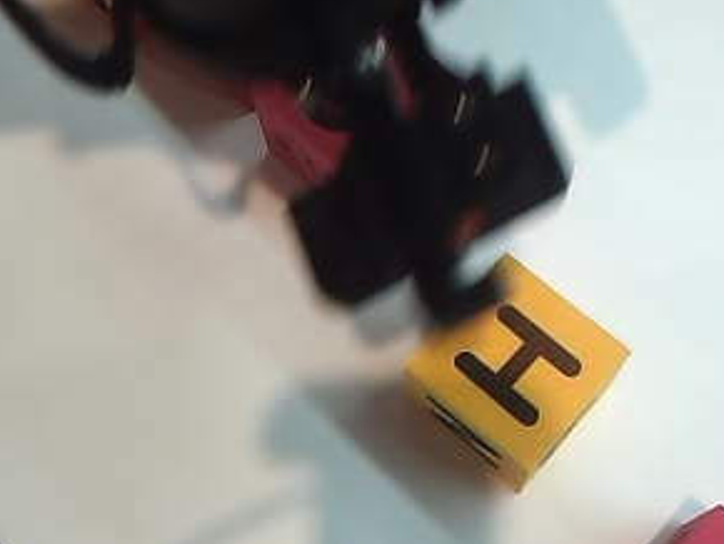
**Question:** The surface at (56, 8) and the surface at (305, 86): which is further from the camera?
**Answer:** the surface at (56, 8)

**Question:** Let me know the depth of the surface at (403, 248).
**Answer:** 225 mm

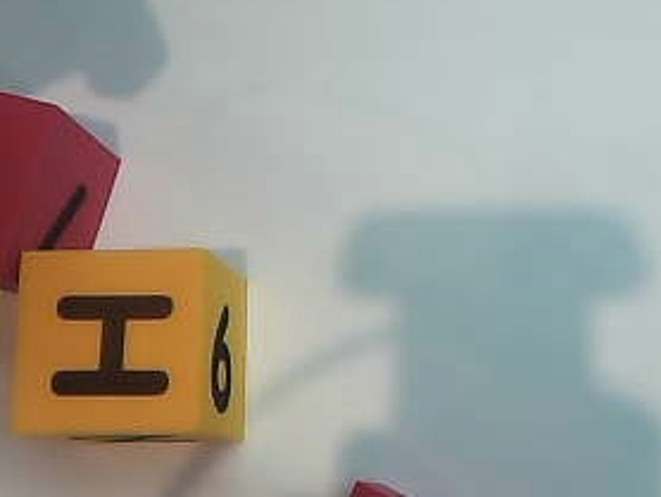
**Question:** The surface at (174, 96) and the surface at (193, 303): which is further from the camera?
**Answer:** the surface at (174, 96)

**Question:** Let me know the depth of the surface at (246, 486).
**Answer:** 328 mm

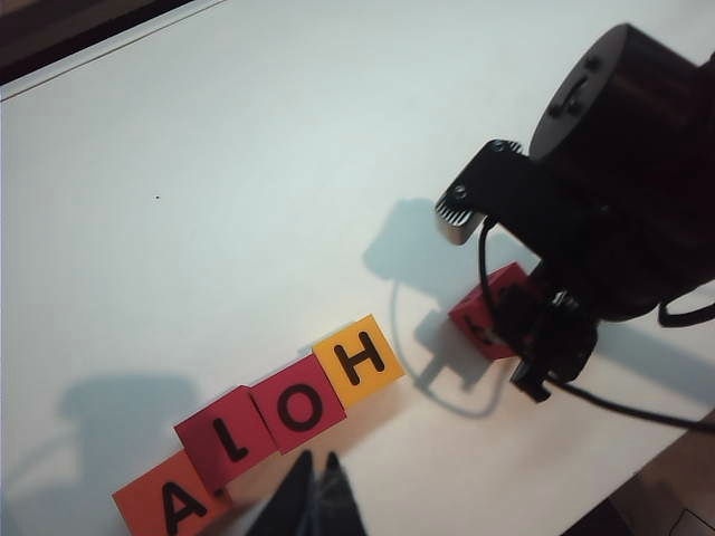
**Question:** The surface at (20, 222) and the surface at (589, 51): which is further from the camera?
**Answer:** the surface at (20, 222)

**Question:** Let me know the depth of the surface at (565, 213).
**Answer:** 283 mm

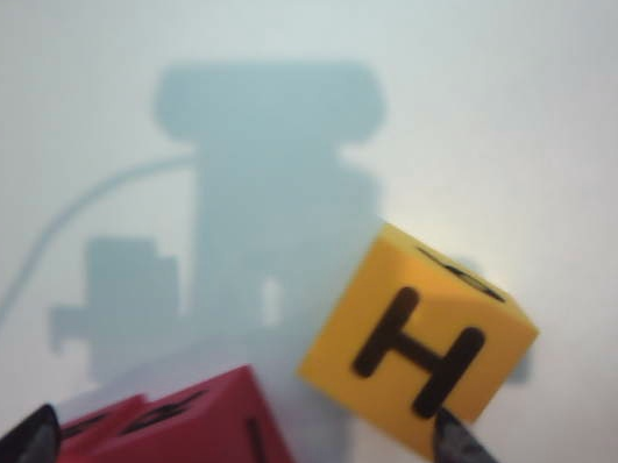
**Question:** The surface at (400, 19) and the surface at (355, 425): which is further from the camera?
**Answer:** the surface at (355, 425)

**Question:** Let me know the depth of the surface at (395, 447).
**Answer:** 205 mm

